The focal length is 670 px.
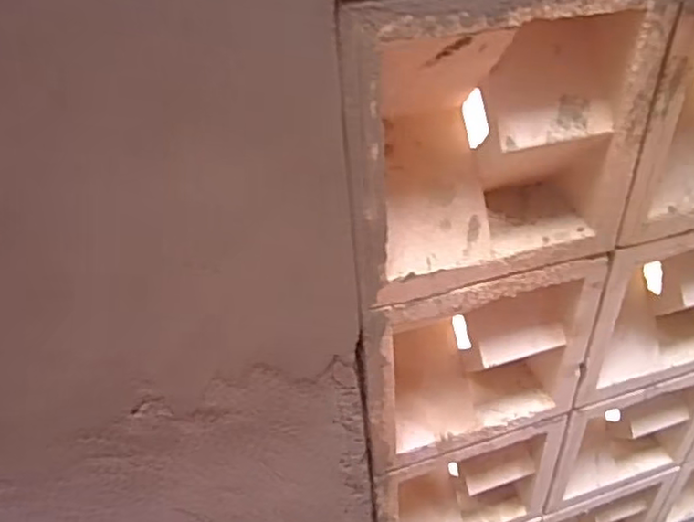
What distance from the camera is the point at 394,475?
22.97 inches

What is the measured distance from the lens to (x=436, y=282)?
0.46m

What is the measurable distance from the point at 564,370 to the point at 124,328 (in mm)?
364

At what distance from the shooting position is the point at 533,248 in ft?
1.53

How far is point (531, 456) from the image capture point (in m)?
0.66

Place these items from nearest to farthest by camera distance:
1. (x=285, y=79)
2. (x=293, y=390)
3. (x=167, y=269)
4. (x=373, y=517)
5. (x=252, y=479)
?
1. (x=285, y=79)
2. (x=167, y=269)
3. (x=293, y=390)
4. (x=252, y=479)
5. (x=373, y=517)

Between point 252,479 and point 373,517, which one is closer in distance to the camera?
point 252,479

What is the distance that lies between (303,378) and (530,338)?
200 mm

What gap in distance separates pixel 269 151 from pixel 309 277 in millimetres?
91

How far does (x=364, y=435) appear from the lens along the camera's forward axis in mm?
540

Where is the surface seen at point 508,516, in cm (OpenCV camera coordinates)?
(18.2, 29.0, 71.6)

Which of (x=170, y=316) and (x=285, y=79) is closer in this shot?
(x=285, y=79)

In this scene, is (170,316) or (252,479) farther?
(252,479)

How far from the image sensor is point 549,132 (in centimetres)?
41.9

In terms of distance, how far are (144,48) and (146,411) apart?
23.6cm

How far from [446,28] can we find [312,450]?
12.98 inches

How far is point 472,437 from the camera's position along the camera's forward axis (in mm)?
586

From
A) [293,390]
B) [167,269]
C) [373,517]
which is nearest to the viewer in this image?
[167,269]

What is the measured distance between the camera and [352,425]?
20.62 inches

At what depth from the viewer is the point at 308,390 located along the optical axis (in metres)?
0.49

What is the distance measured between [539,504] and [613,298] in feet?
1.01

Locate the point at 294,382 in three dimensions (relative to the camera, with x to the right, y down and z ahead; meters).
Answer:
(-0.035, 0.087, 0.476)

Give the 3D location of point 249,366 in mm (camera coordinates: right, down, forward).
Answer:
(-63, 73, 460)
